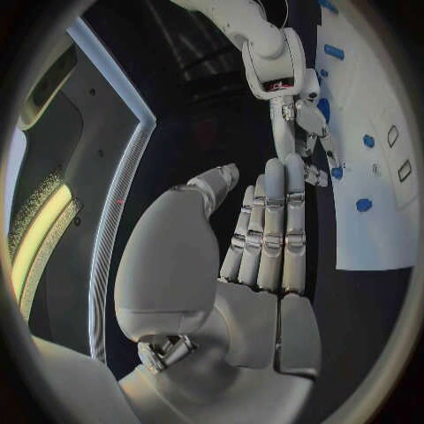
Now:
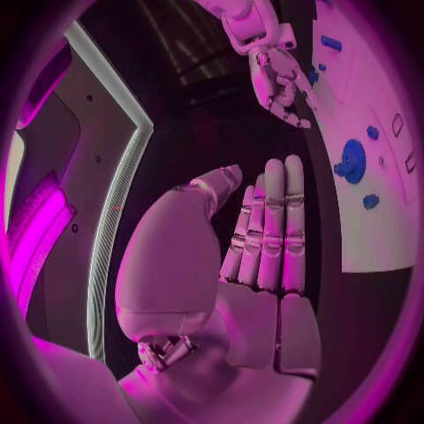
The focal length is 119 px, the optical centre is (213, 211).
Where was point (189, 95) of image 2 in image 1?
[192, 91]
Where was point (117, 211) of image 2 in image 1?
[119, 205]
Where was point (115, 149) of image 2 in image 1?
[117, 143]
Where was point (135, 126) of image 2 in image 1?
[138, 121]
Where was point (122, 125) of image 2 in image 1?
[124, 119]
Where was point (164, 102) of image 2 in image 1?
[167, 96]
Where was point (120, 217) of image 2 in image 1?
[122, 211]
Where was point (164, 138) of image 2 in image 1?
[167, 133]
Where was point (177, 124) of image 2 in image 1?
[179, 120]
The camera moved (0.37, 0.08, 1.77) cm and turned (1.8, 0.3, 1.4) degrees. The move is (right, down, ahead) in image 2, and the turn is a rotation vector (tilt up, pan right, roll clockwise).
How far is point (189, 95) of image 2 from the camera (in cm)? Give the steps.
Same point in image 1: (192, 91)
Lens distortion: too large to triangulate
Estimated depth ≈ 119.0 cm
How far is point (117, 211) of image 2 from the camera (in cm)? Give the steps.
Same point in image 1: (119, 205)
Lens distortion: too large to triangulate
Estimated depth ≈ 96.7 cm
